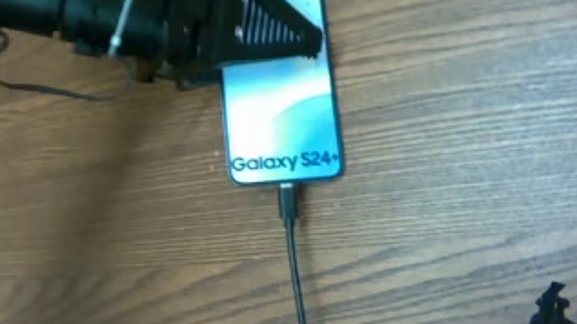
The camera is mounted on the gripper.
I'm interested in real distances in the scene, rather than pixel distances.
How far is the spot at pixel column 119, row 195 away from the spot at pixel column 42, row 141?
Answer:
9.9 cm
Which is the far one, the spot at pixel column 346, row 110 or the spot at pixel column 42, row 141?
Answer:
the spot at pixel column 42, row 141
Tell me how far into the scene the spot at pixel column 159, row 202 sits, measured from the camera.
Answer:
45.1 cm
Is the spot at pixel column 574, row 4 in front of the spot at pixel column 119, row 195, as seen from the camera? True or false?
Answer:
true
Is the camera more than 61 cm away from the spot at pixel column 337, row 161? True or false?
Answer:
false
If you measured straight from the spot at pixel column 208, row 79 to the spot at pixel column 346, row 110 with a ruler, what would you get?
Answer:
9.9 cm
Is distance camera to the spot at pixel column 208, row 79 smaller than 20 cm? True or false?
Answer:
false
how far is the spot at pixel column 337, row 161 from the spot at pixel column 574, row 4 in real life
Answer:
16.8 cm
